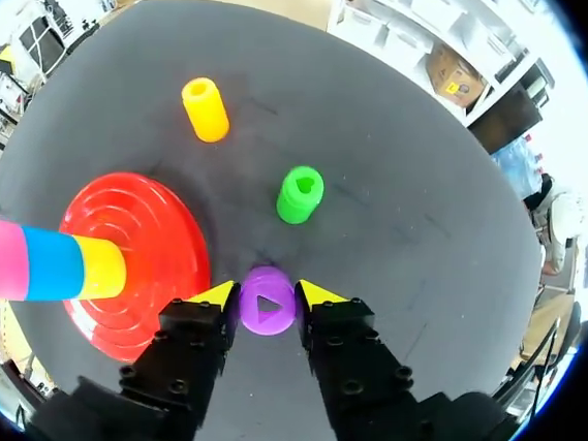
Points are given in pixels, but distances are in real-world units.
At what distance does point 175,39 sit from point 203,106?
0.695ft

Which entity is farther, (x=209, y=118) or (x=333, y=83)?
(x=333, y=83)

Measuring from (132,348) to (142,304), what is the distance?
0.140ft

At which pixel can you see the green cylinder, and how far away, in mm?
(300, 193), 125 mm

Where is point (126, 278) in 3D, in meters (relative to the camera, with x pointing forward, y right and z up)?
(0.127, -0.126, -0.048)

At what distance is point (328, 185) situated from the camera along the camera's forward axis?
180mm

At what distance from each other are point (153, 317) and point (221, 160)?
5.54 inches

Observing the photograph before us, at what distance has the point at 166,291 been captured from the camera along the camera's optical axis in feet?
0.427

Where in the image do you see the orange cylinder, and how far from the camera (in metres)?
(204, 108), 0.137 metres

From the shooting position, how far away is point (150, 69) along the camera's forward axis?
0.184 metres

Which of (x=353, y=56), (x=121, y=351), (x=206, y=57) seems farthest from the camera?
(x=353, y=56)

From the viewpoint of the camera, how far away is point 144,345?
0.119 metres

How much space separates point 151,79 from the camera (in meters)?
0.182

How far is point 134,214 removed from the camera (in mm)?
134

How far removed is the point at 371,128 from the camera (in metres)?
0.196

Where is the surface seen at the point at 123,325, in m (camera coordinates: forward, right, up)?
(0.118, -0.131, -0.088)

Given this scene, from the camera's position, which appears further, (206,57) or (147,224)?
(206,57)

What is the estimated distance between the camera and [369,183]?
184 millimetres

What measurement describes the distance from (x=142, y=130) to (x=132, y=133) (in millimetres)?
12

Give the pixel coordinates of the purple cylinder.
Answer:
[268, 304]
